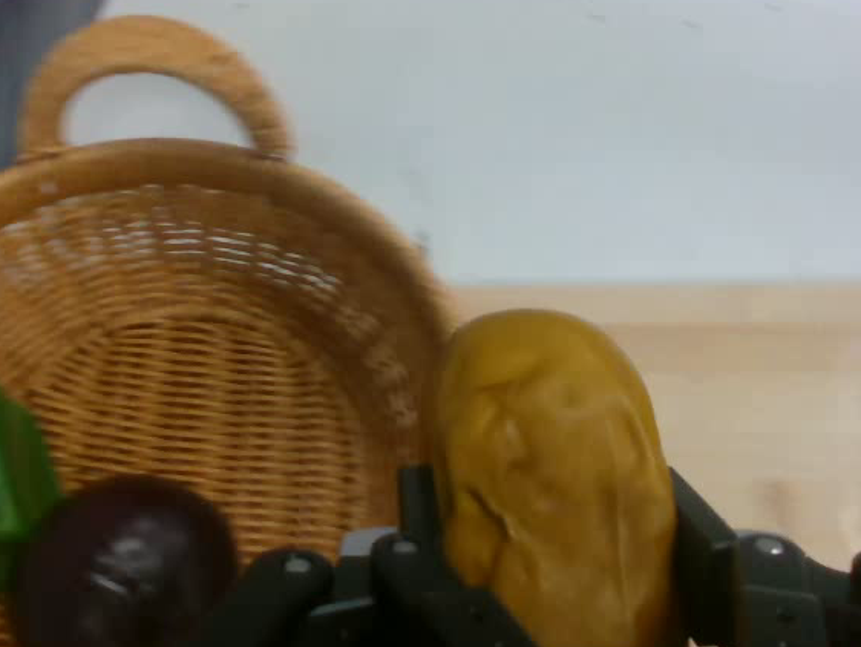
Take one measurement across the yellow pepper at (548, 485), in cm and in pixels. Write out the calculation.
Physical size ≈ 3.8 cm
Opposite edges: (443, 495), (669, 474)
Size in the image = √((669 − 443)² + (495 − 474)²) = 227 px
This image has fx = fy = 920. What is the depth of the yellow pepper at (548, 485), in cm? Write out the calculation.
Depth = focal length × physical size / size in the image = 920 × 3.8 / 227 = 15.4 cm
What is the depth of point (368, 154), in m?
0.461
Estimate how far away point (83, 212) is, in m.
0.395
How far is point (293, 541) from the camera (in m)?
0.377
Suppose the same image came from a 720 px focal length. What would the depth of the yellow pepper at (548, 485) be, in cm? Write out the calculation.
Depth = focal length × physical size / size in the image = 720 × 3.8 / 227 = 12.1 cm
